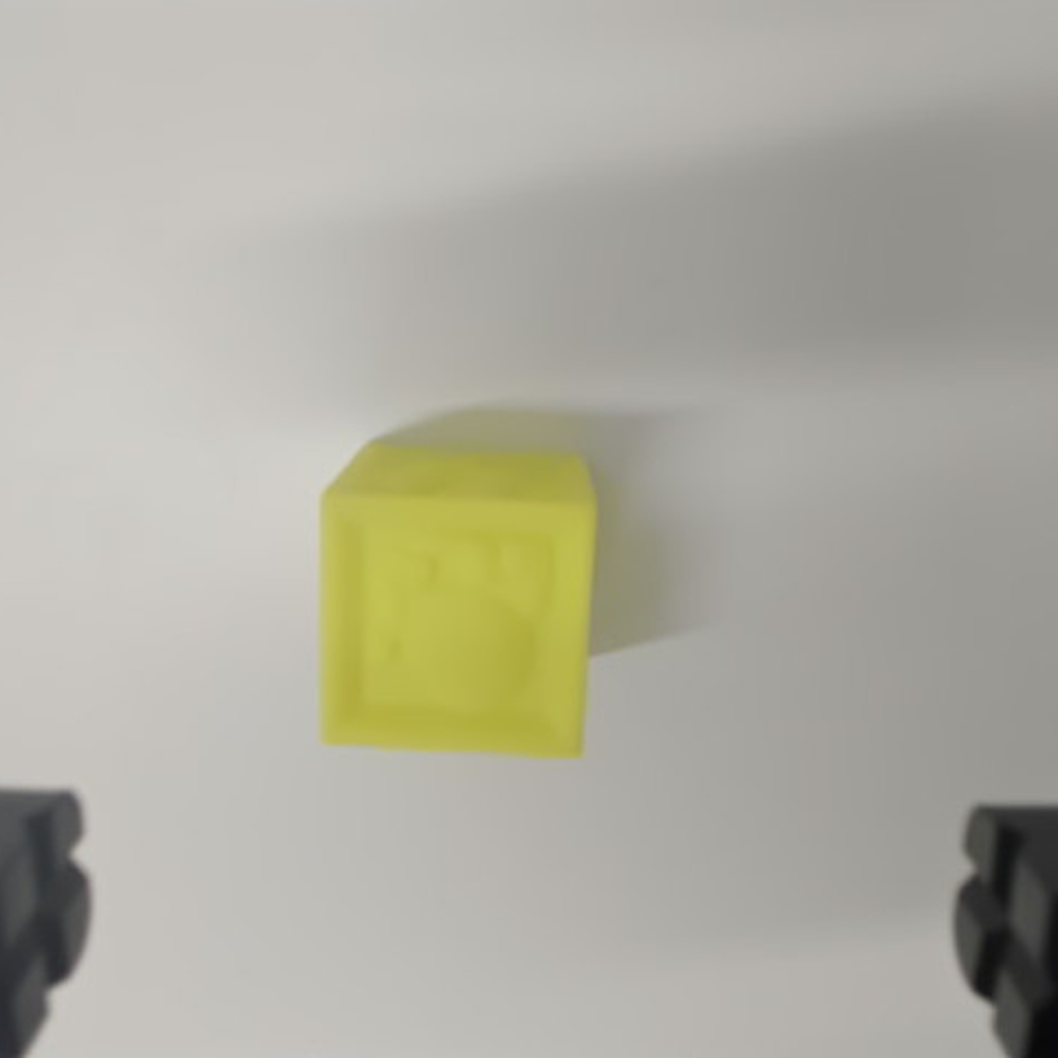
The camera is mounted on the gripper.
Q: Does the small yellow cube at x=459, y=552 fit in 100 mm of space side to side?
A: Yes.
